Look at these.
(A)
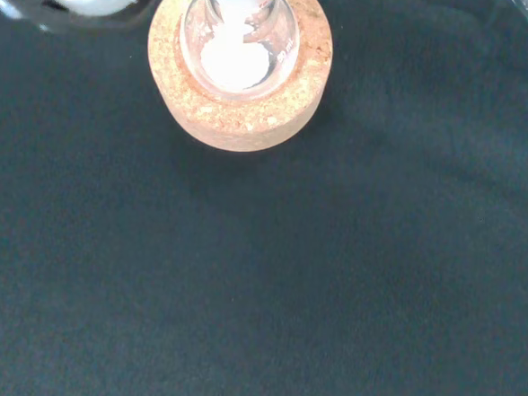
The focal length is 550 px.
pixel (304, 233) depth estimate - 9.8 inches
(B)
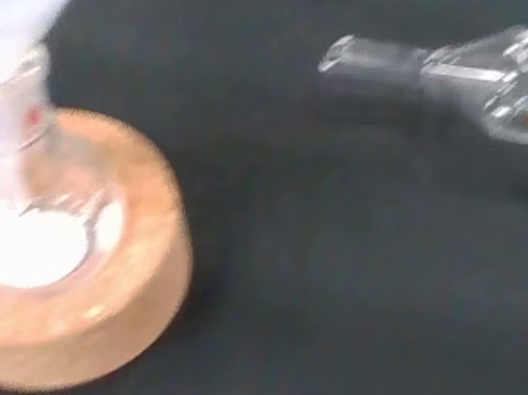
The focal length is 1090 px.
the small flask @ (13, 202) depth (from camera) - 11.3 inches
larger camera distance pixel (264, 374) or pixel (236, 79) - Pixel (236, 79)
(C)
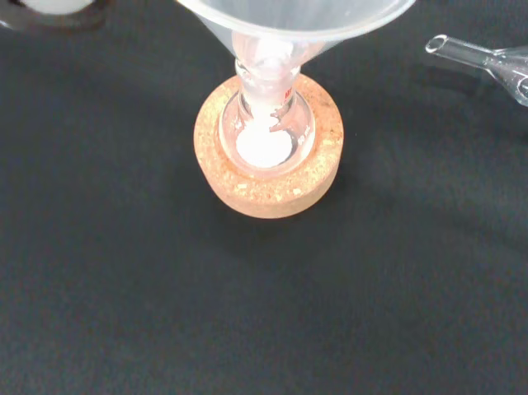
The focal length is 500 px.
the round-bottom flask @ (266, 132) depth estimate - 9.7 inches
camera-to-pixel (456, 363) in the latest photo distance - 9.9 inches
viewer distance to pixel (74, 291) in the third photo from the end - 9.5 inches
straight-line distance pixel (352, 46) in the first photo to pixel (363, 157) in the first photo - 2.2 inches
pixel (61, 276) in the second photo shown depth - 11.7 inches
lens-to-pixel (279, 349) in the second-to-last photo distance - 12.3 inches
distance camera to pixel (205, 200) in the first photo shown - 9.9 inches
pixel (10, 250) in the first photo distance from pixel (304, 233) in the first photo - 5.1 inches
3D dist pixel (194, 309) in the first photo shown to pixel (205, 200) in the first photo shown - 1.9 inches
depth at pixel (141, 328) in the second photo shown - 12.1 inches
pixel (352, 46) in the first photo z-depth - 10.6 inches
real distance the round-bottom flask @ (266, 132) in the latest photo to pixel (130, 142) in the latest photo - 3.8 inches
